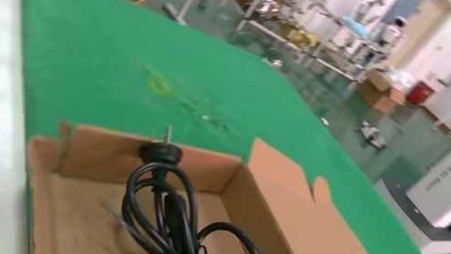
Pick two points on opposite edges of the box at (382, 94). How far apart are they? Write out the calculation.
Physical size ≈ 58.7 cm
Edges: (366, 79), (395, 106)
Apparent size = √((395 - 366)² + (106 - 79)²) = 40 px
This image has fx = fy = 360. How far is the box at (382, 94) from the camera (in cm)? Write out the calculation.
Depth = focal length · physical size / apparent size = 360 · 58.7 / 40 = 528.3 cm
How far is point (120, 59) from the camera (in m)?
0.511
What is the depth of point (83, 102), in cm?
39.6
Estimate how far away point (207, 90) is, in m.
0.608
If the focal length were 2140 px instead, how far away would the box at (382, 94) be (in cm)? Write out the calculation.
Depth = focal length · physical size / apparent size = 2140 · 58.7 / 40 = 3140.4 cm
